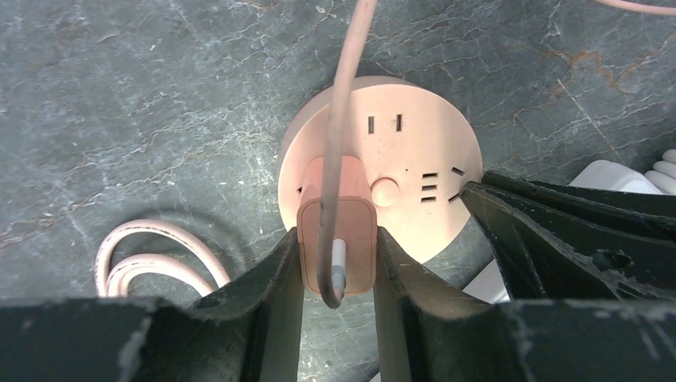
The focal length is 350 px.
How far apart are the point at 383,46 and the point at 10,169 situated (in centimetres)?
21.9

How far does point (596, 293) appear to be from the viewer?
0.305ft

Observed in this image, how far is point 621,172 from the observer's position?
17.6 centimetres

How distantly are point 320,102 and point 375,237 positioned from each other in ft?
0.235

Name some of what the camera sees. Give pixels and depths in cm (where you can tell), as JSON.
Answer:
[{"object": "pink cable", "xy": [342, 89]}, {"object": "round pink socket", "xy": [414, 151], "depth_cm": 15.8}, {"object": "pink plug", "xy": [359, 239], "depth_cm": 12.1}]

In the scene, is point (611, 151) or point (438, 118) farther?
point (611, 151)

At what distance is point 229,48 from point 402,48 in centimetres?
8.8

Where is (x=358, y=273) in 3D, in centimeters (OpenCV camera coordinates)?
(0.5, 3.0, 12.6)

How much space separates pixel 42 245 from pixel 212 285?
106mm

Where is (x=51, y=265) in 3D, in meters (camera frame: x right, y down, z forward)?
(-0.186, 0.047, 0.218)

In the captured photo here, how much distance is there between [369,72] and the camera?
178mm

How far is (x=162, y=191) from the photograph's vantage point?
0.658 feet

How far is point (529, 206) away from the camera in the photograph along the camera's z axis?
0.436 feet

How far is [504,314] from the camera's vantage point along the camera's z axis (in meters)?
0.036

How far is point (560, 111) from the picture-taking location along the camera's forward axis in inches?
7.37

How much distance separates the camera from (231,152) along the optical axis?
0.633 ft

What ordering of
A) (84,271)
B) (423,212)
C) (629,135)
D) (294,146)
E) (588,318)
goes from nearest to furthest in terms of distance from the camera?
1. (588,318)
2. (294,146)
3. (423,212)
4. (629,135)
5. (84,271)

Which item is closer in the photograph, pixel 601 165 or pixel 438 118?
pixel 438 118
